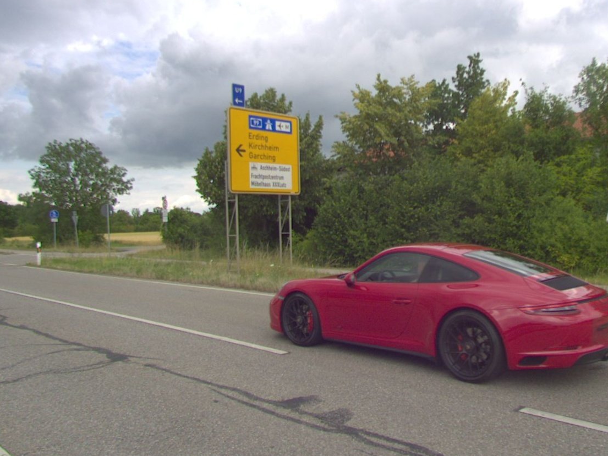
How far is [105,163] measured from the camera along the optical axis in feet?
157

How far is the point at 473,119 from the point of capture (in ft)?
76.2

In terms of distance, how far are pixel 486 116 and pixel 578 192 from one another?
16.5ft

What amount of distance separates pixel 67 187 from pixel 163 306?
37.1 metres

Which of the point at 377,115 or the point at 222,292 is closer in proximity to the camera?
the point at 222,292

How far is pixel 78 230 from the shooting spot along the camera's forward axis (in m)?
45.9

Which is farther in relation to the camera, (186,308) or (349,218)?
(349,218)

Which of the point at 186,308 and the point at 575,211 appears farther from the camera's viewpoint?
the point at 575,211

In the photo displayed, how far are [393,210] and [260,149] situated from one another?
5.93 meters

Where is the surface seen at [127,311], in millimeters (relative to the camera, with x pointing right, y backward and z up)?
(-3166, -10352, -1466)

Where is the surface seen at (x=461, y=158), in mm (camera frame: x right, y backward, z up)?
(6429, -21785, 2758)

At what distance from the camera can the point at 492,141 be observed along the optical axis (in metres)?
21.7

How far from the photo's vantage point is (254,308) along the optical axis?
10151 millimetres

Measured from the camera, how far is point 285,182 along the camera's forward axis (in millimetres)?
17040

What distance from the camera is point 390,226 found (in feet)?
62.7

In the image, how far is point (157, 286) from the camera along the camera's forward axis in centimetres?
1495

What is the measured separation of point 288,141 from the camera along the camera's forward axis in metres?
17.1

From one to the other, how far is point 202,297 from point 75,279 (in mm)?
7167

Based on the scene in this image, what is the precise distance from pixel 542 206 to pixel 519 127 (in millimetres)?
4980

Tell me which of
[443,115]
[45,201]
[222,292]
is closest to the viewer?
[222,292]

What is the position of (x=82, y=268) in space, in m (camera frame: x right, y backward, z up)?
(-8.12, -21.37, -1.45)

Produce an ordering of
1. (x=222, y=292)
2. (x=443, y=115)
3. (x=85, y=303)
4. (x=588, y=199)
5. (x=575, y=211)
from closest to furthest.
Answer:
(x=85, y=303), (x=222, y=292), (x=575, y=211), (x=588, y=199), (x=443, y=115)

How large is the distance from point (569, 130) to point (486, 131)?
3294 mm
